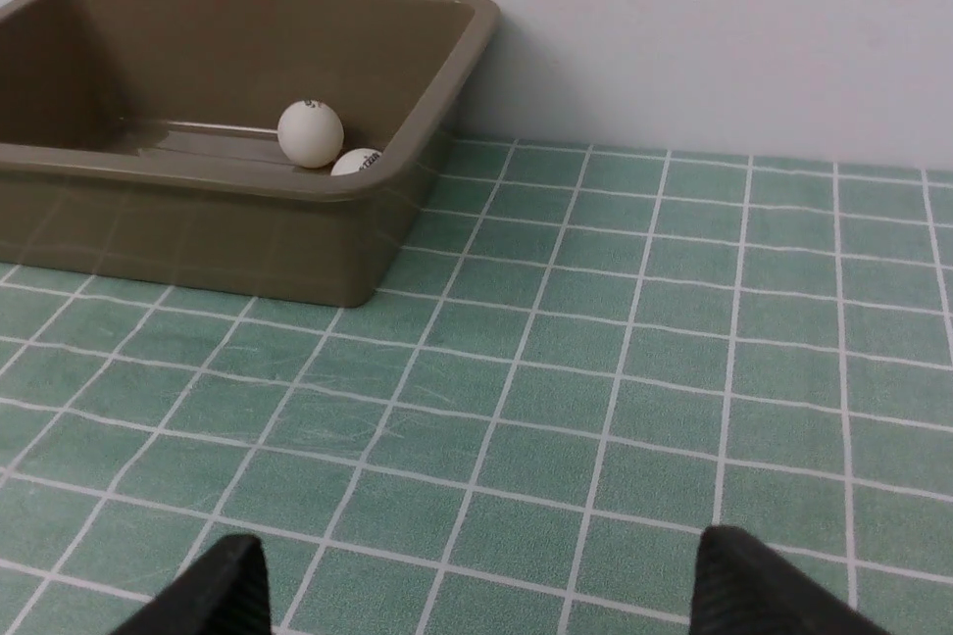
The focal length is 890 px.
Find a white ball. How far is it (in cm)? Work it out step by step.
Position in the image: (309, 127)
Edge pixels: (277, 134), (343, 134)
Size in the image = 343 - 277 = 66 px
Real size ≈ 4.0 cm
Distance from the camera = focal length * real size / size in the image = 890 * 4.0 / 66 = 53.9 cm
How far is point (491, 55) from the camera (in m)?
0.55
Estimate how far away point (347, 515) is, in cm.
35.5
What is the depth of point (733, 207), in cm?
50.7
